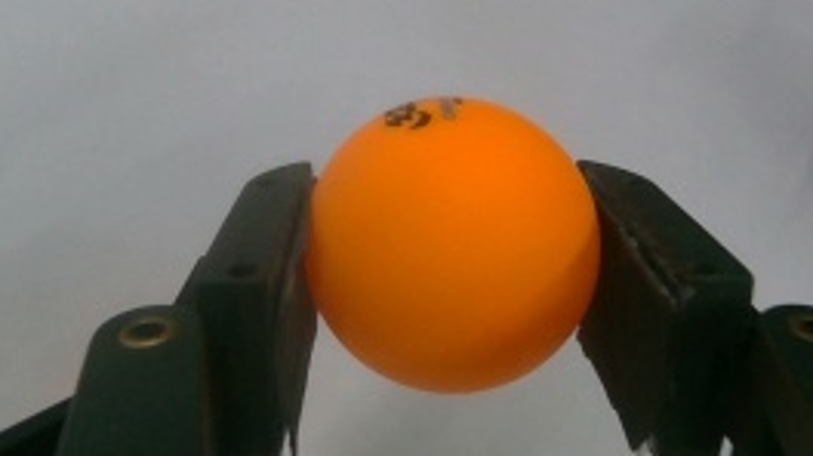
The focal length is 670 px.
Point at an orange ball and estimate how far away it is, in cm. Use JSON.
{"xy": [454, 244], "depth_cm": 6.6}
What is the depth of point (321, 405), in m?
0.19
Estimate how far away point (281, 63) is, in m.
0.26
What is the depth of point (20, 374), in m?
0.17
